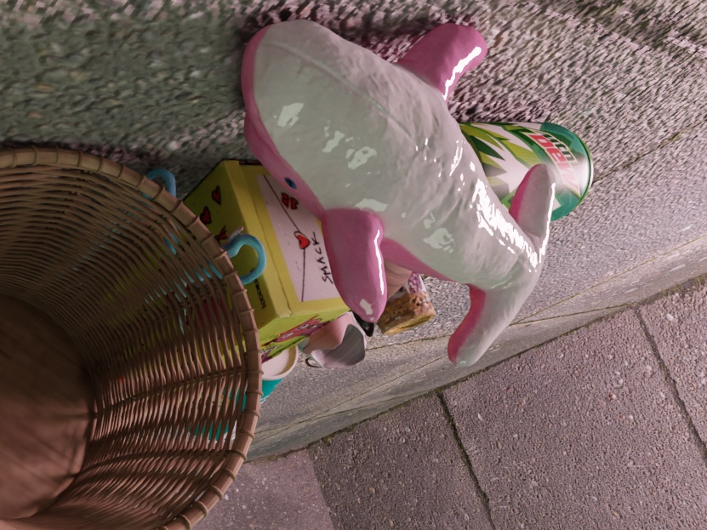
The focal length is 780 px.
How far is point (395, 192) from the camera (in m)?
0.416
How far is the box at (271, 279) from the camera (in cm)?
60.7
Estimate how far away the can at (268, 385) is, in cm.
90.6
